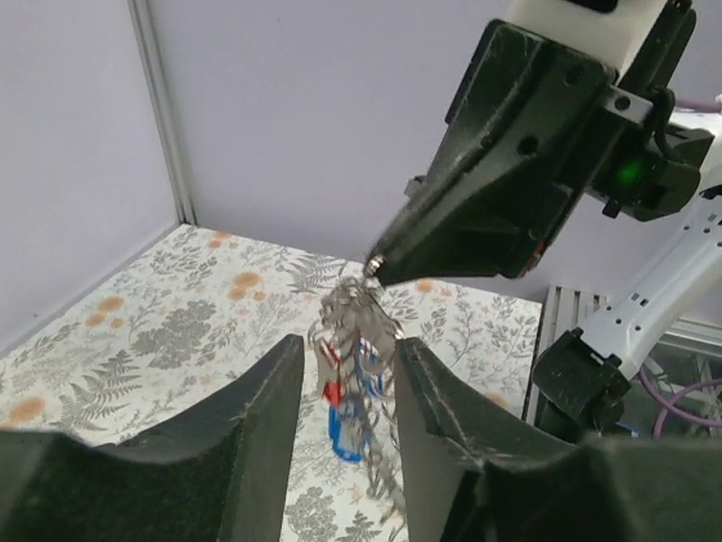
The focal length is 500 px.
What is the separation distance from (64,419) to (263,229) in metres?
0.509

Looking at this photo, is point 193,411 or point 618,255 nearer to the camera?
point 193,411

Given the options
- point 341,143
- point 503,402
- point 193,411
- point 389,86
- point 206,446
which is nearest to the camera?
point 206,446

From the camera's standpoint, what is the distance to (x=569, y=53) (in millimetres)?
201

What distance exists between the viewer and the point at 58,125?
29.57 inches

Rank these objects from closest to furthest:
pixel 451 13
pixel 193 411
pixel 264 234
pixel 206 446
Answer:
pixel 206 446
pixel 193 411
pixel 451 13
pixel 264 234

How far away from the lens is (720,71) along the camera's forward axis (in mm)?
610

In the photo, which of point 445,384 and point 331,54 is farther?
point 331,54

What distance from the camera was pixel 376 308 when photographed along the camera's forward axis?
20.0cm

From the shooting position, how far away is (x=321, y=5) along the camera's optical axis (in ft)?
2.427

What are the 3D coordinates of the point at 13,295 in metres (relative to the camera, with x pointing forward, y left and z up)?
(0.739, 0.521, -0.037)

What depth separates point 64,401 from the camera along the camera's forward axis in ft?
2.096

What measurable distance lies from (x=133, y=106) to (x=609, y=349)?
83.7 centimetres

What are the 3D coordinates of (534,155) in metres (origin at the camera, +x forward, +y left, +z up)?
(0.202, -0.070, 0.047)

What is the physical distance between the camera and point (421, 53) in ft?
2.374

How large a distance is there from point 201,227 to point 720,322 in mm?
952

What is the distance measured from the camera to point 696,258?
1.565 ft

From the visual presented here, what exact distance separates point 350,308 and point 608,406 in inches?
15.33

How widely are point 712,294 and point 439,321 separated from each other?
406 mm

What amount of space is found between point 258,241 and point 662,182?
29.93 inches

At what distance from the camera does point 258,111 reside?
2.861 ft

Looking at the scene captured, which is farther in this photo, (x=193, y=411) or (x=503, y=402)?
(x=503, y=402)

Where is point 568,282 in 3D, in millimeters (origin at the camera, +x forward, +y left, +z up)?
(834, -346, -19)
